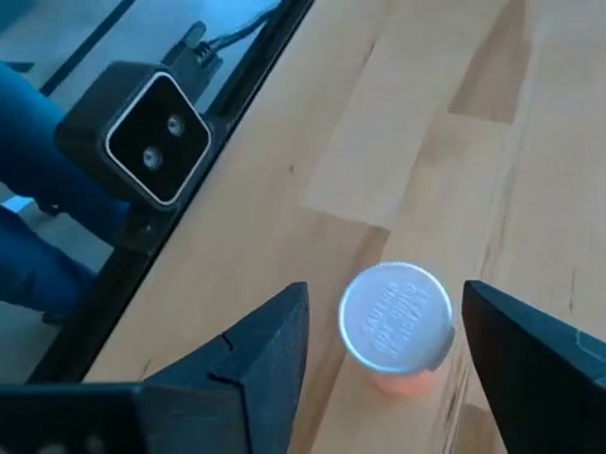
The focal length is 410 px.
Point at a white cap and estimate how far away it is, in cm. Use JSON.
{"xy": [394, 315], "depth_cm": 9.3}
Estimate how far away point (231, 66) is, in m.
0.222
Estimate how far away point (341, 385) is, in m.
0.146
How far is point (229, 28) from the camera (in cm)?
22.6
